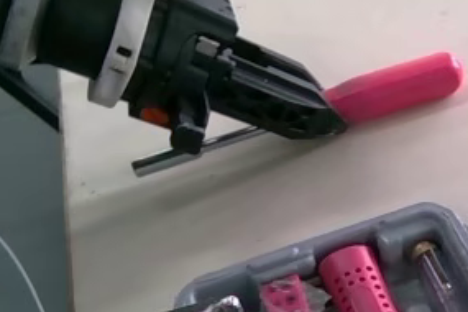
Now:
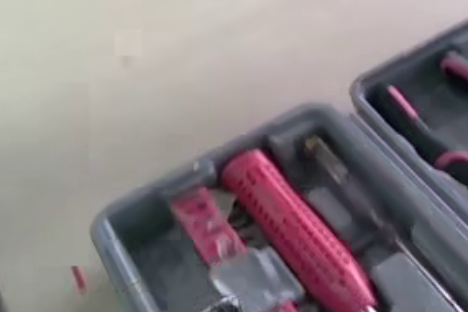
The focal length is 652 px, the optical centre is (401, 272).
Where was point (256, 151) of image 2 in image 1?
[362, 248]
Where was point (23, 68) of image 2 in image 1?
hidden
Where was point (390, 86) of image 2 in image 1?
out of view
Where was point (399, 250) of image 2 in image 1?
out of view
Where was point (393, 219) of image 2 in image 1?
out of view
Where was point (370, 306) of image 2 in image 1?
out of view
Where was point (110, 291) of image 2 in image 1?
out of view
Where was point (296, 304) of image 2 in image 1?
out of view
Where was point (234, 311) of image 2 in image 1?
on the gripper
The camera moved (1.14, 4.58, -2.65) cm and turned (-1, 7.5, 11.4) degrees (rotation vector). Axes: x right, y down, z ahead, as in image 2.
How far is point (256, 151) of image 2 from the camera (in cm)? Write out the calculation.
Match in image 1: (362, 248)
Lens distortion: small
Corrected for the turn = (362, 248) rotated by (1, -7.5, -11.4) degrees = (270, 253)
Shift in y = 253 − 151 = 102 px
Pixels from centre = 253 − 272 = -19 px
Depth = (focal length × move down − pixels from centre × move ahead) / shift = (652 × 4.58 − (-19) × (-2.65)) / 102 = (2986.16 − 50.35) / 102 = 2935.81 / 102 = 28.8 cm
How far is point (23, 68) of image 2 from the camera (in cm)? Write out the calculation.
Match in image 1: hidden, so can't triangulate
Depth ≈ 37.9 cm
